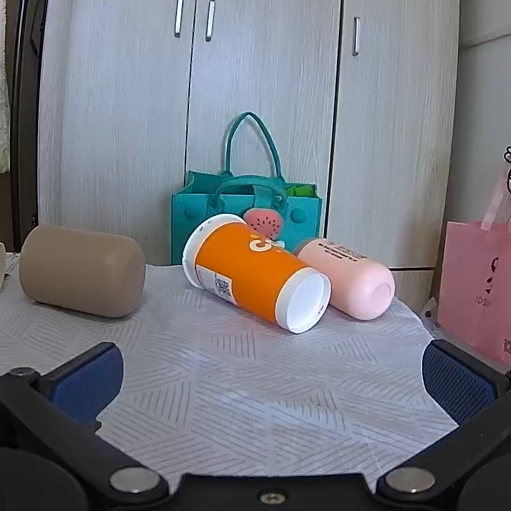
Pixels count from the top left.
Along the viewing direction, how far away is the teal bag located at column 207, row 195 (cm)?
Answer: ~87.1cm
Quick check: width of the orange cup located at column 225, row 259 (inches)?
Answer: ~2.6in
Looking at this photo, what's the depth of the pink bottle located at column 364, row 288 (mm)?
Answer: ~435mm
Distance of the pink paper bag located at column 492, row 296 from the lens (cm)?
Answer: ~88.7cm
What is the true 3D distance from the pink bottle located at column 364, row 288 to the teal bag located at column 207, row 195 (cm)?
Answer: ~50.0cm
